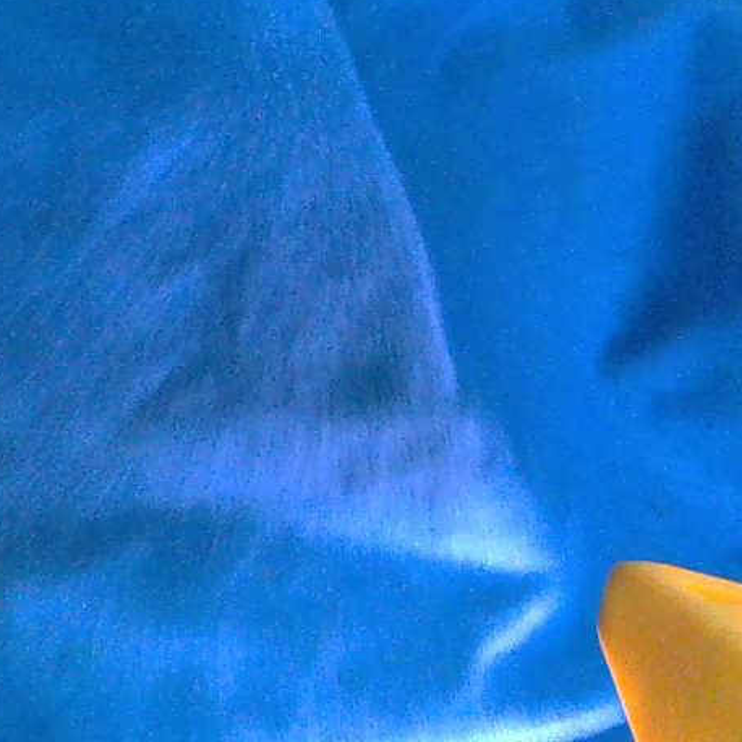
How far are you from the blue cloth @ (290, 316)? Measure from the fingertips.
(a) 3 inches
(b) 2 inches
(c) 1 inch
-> (b) 2 inches
